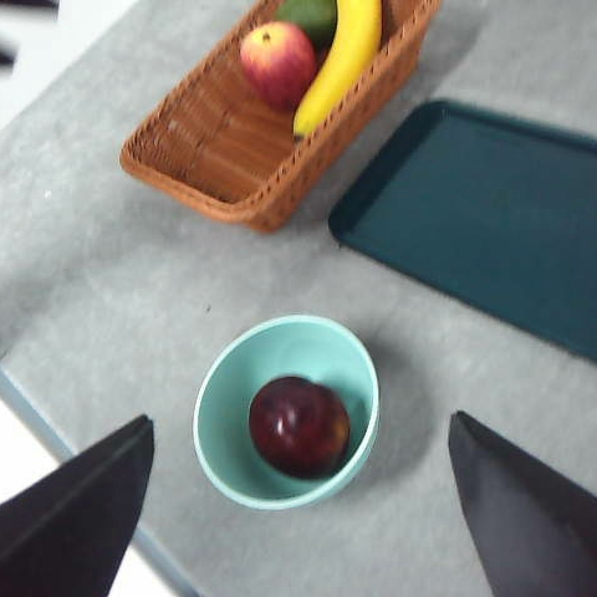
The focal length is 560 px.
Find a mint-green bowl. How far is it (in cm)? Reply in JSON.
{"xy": [226, 429], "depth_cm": 36.2}
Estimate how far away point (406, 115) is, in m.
0.505
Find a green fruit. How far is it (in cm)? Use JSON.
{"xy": [310, 19], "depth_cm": 52.7}
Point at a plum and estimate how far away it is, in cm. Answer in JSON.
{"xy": [300, 427], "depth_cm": 31.9}
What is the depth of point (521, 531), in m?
0.090
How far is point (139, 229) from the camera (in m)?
0.552
